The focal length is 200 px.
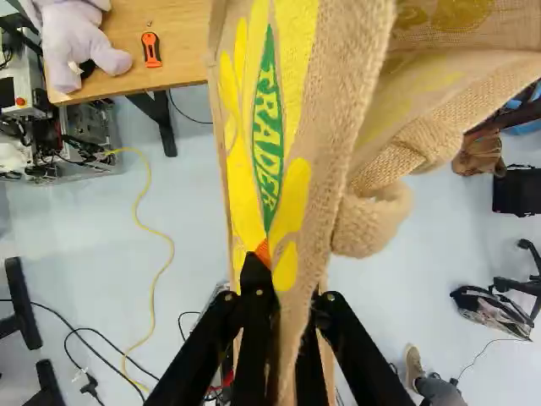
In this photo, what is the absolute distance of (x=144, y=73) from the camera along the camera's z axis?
1.930 feet

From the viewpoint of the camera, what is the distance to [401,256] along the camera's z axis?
1.382 metres

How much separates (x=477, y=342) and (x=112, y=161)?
2718 mm

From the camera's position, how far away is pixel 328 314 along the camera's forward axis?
11.9cm

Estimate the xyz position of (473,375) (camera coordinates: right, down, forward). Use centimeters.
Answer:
(148.0, 123.1, 144.6)

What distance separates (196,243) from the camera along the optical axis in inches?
50.12

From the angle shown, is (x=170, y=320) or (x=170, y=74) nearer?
(x=170, y=74)

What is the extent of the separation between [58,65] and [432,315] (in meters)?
2.185

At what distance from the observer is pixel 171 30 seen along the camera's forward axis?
593mm

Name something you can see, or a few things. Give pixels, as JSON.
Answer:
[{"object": "bag", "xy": [292, 101]}]

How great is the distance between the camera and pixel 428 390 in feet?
3.430

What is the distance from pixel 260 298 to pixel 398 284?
5.189ft

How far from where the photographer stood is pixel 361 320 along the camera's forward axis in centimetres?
136.9

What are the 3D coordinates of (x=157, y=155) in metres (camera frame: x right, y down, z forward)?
(-0.730, -0.343, 1.239)

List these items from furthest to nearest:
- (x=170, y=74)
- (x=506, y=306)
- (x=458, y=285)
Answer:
(x=458, y=285)
(x=506, y=306)
(x=170, y=74)

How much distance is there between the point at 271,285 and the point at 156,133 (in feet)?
4.672

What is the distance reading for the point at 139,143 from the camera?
48.32 inches
